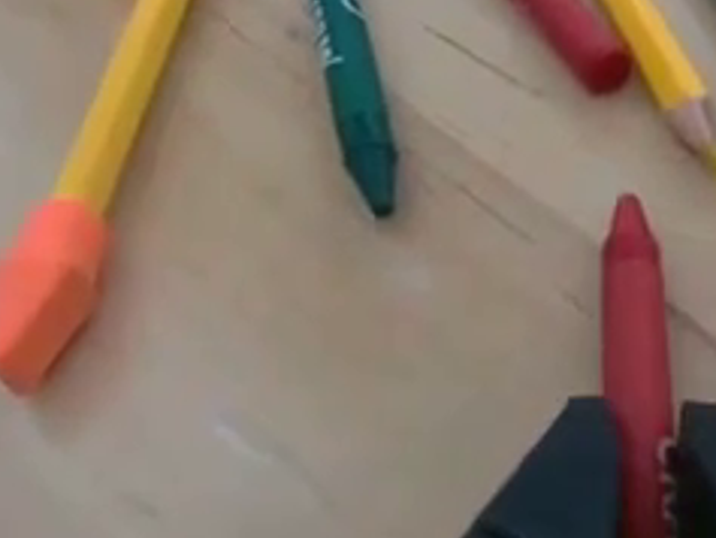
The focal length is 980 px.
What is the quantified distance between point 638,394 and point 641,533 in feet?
0.06

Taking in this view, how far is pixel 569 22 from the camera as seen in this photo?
148 millimetres

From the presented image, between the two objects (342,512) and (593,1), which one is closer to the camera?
(342,512)

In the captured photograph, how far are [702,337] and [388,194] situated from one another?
0.05 m

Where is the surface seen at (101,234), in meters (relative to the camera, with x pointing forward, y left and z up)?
(0.140, 0.033, 0.005)

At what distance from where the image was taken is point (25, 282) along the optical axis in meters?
0.13

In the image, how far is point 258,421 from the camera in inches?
4.84

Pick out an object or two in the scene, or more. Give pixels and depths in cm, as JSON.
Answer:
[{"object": "dark green crayon", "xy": [333, 25], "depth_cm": 15.5}, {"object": "red crayon", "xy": [635, 370], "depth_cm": 11.0}]

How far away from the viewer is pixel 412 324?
12.7 cm

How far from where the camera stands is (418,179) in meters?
0.14

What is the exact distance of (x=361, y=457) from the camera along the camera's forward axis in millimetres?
117

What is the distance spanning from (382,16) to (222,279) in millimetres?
56

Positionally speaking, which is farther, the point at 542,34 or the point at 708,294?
the point at 542,34

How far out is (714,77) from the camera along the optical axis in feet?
0.47

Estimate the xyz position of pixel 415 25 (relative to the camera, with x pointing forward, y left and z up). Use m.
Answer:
(0.162, -0.010, 0.040)

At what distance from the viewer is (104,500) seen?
0.12 meters

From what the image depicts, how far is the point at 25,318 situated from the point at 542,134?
72mm

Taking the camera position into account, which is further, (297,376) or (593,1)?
(593,1)
